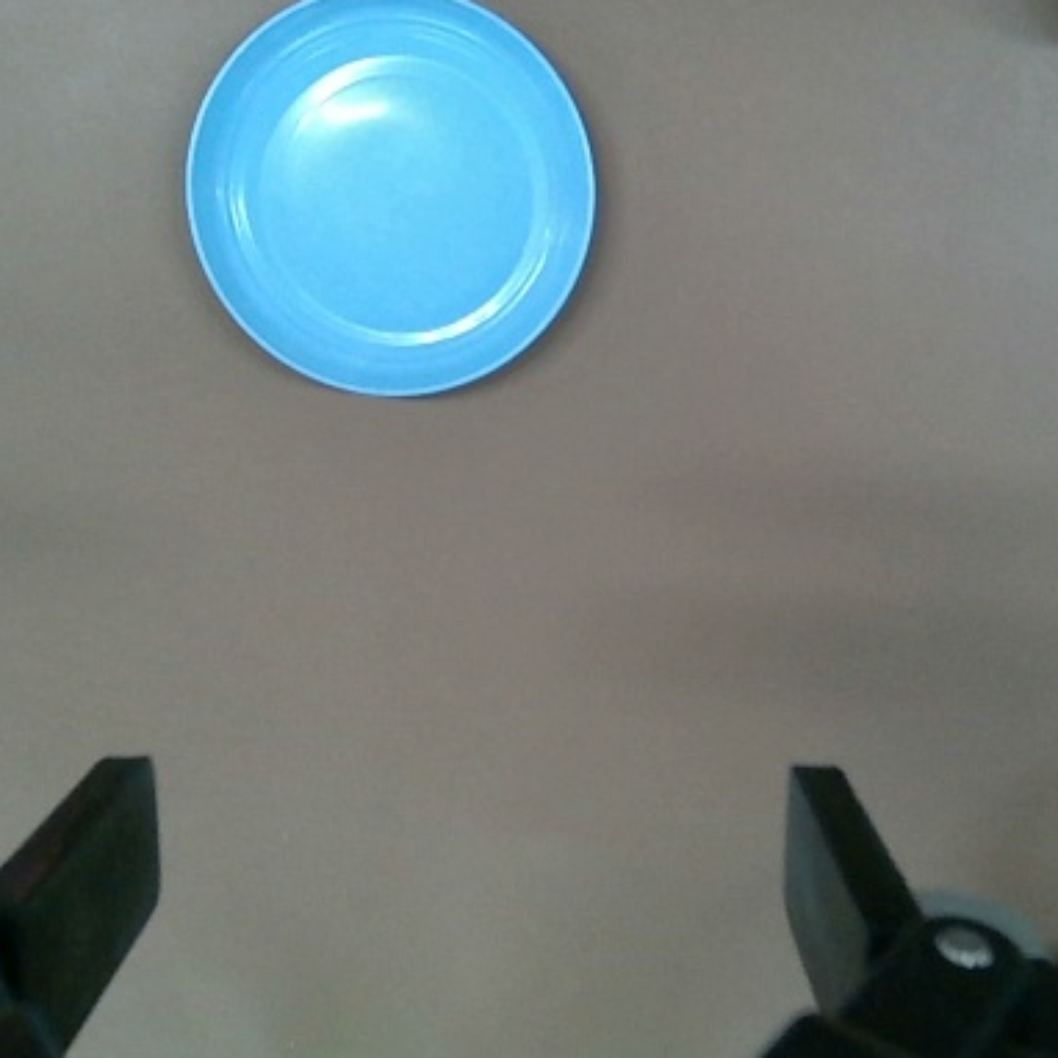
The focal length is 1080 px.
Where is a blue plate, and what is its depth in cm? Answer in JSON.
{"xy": [389, 148], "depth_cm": 53.6}
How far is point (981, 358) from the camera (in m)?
0.568
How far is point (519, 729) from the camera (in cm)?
60.2
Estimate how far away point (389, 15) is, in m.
0.519
